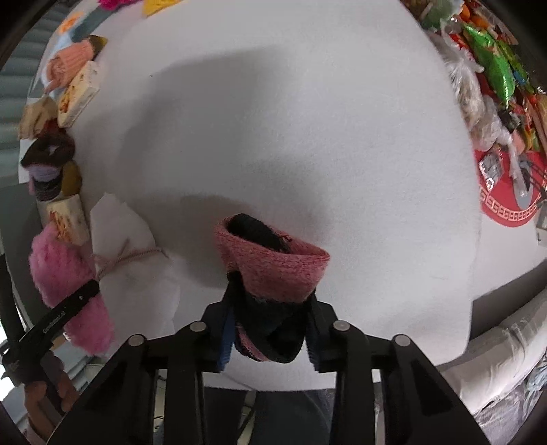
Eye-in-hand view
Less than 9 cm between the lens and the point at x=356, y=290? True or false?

false

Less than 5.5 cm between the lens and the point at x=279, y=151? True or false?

false

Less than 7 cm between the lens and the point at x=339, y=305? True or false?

false

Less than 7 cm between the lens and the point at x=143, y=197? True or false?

false

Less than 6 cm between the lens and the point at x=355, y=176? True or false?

false

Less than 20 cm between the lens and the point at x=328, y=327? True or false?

true

